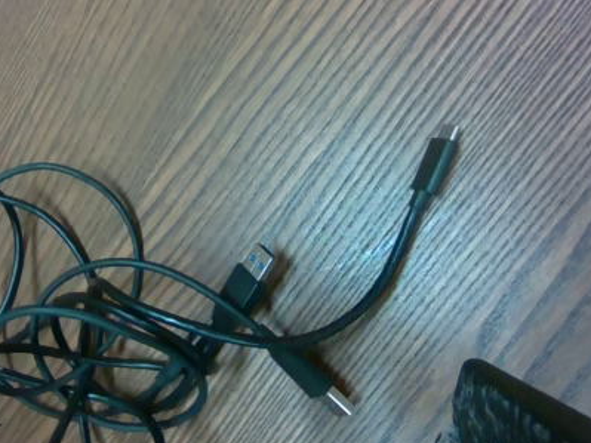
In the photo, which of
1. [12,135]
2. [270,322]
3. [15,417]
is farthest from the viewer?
[12,135]

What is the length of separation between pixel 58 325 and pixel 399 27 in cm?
23.3

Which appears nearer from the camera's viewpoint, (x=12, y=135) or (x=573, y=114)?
(x=573, y=114)

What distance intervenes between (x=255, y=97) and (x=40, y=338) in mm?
185

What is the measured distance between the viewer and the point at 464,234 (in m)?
0.200

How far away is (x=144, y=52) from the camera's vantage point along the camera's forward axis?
0.859 feet

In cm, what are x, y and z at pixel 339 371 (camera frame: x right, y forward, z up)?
(1.8, 21.0, -6.3)

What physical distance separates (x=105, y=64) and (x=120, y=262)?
12.3 cm

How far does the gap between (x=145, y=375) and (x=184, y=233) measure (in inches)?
2.99

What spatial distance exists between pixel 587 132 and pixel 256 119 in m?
0.133

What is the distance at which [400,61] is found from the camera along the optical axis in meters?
0.215

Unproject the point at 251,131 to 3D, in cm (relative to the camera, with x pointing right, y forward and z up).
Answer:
(-2.2, 23.5, 4.5)

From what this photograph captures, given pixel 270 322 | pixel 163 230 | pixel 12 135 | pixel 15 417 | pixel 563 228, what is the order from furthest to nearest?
pixel 12 135 → pixel 15 417 → pixel 163 230 → pixel 270 322 → pixel 563 228

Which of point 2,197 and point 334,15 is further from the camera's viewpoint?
point 2,197

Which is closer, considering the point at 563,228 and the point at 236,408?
the point at 563,228

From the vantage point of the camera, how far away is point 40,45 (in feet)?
0.957

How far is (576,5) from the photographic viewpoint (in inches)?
7.71

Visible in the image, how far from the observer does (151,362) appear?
23.7 cm

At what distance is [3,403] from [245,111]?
0.745 ft

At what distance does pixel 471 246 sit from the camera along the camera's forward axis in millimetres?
199

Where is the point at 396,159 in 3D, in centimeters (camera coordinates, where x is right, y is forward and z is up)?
(4.2, 21.1, 2.7)

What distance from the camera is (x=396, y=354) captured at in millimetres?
204

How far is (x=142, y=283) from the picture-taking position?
24.7cm
